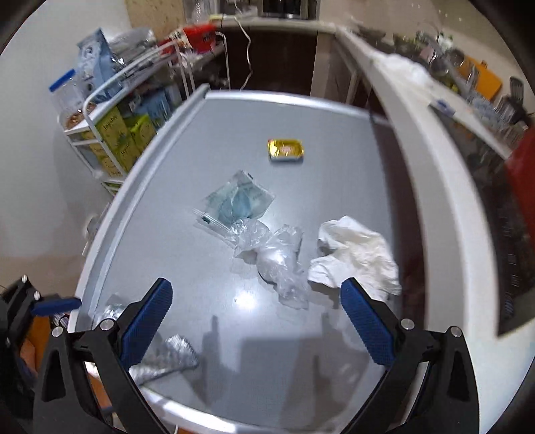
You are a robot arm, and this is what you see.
What is the depth value of the small gold-topped tub in cm?
Answer: 26.9cm
Give an estimate of the overall length of the small gold-topped tub. Give it in cm.
Answer: 5.1cm
Camera distance of the white tissue in cm?
Answer: 18.2cm
